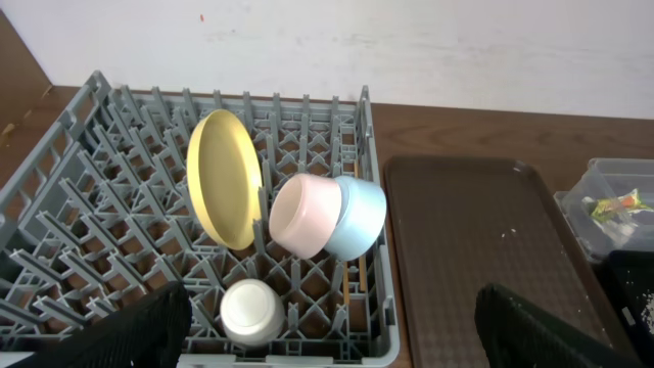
Q: What's the spacing between the jaw tips and the cup at pixel column 305, row 211 (inches)? Roughly is fine. Answer in JSON.
A: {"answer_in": 12}
Q: Give the straight-line distance between the plate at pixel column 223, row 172 and the tool tip. Use inches. Roughly is fine. Answer in JSON.
A: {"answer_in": 15}
